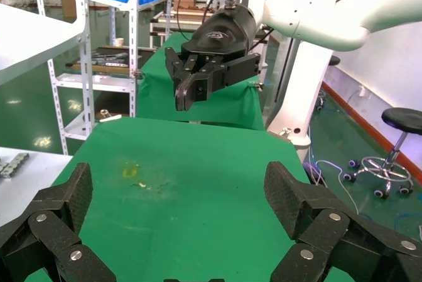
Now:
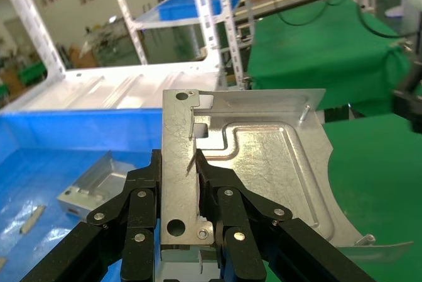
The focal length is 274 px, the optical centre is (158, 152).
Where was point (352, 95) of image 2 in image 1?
[217, 115]
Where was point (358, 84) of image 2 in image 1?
[224, 107]
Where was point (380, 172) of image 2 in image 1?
[188, 163]
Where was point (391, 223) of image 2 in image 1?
[173, 198]
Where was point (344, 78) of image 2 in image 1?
[214, 99]
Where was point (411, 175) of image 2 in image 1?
[205, 169]
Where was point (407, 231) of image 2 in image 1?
[180, 205]
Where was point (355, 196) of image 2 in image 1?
[160, 176]
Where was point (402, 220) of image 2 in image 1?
[181, 197]
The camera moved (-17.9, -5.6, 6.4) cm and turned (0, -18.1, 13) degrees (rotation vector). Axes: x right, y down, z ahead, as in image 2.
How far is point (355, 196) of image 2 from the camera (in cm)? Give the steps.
Same point in image 1: (160, 176)
Lens distortion: small
Corrected for the turn = (160, 176) rotated by (0, 18.1, -13) degrees = (255, 166)
Parallax in x = 255 - 355 = -100 px
Pixels from centre = 255 - 158 = 97 px
Depth = (focal length * move right - pixels from centre * move ahead) / parallax = (274 * (-17.9) - 97 * 6.4) / (-100) = (-4904.6 - 620.8) / (-100) = -5525.4 / (-100) = 55.3 cm
